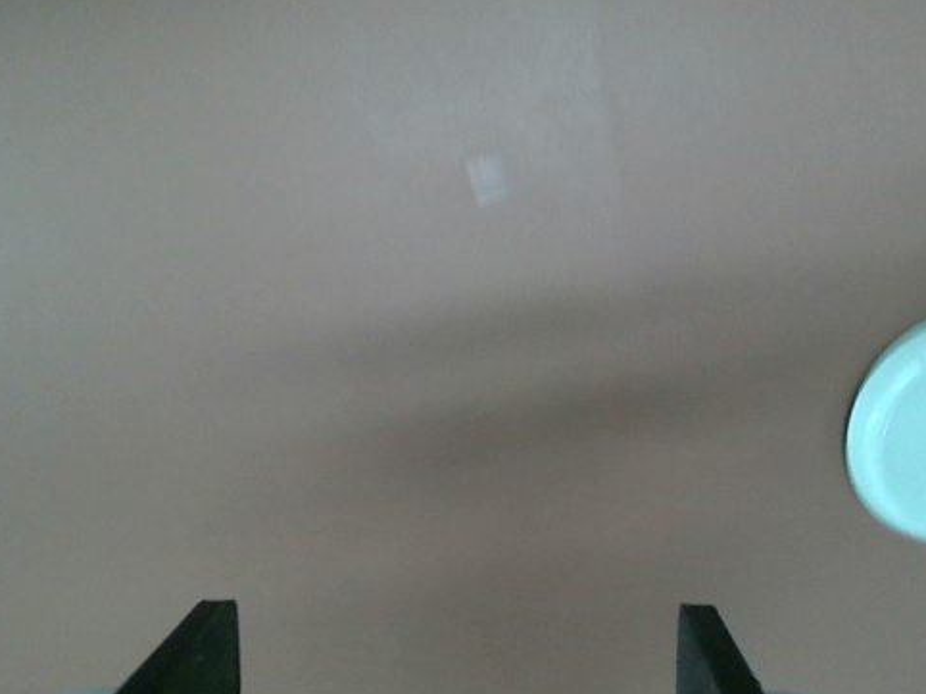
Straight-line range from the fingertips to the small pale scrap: 40.8 centimeters.
